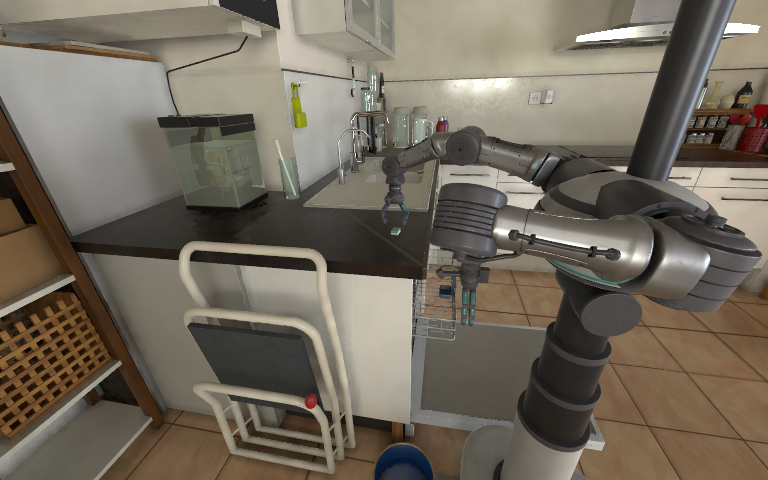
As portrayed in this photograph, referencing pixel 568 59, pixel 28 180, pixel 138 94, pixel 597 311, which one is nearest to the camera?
pixel 597 311

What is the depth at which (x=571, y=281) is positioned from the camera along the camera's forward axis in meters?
0.57

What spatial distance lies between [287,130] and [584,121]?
2.29 meters

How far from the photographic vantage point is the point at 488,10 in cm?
218.7

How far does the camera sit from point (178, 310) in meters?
1.11

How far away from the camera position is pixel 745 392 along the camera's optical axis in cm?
142.0

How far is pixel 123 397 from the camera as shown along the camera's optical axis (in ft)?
4.62

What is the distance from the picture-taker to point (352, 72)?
6.638 ft

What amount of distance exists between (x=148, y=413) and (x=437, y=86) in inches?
106.46

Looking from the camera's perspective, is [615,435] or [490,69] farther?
[490,69]

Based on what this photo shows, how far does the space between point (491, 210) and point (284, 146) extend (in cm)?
121.3

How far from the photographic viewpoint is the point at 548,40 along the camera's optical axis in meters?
2.20

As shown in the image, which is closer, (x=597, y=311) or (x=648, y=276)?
(x=648, y=276)

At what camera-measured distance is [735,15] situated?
6.448 feet

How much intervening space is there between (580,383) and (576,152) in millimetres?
2020

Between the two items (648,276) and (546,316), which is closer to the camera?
(648,276)

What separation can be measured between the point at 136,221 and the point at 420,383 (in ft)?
4.28

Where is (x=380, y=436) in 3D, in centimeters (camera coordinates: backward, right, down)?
(-127.8, -1.5, 83.1)

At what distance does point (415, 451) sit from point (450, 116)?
7.653ft

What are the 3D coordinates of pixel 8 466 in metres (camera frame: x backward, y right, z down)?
(-1.114, -1.383, 0.835)

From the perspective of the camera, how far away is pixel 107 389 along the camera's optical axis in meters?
1.40

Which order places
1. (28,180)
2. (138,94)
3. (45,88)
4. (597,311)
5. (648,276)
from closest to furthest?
(648,276) < (597,311) < (28,180) < (45,88) < (138,94)

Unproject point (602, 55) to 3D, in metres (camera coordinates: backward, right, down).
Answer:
(-2.177, 1.574, -1.329)
